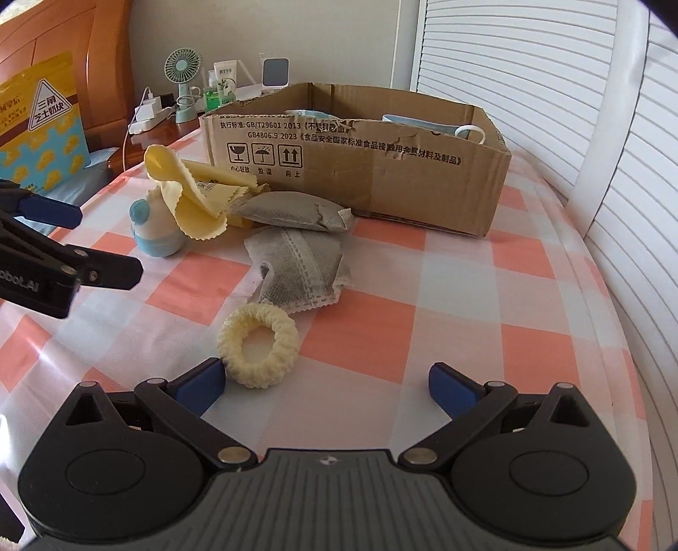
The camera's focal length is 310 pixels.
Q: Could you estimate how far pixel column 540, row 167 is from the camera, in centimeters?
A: about 40.4 cm
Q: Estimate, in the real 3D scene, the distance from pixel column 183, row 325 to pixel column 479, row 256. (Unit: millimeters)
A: about 213 mm
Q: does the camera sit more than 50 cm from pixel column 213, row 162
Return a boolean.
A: false
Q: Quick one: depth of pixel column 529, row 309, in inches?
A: about 7.2 in
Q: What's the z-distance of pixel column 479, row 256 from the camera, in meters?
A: about 0.224 m
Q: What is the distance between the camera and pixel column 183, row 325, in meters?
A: about 0.173 m
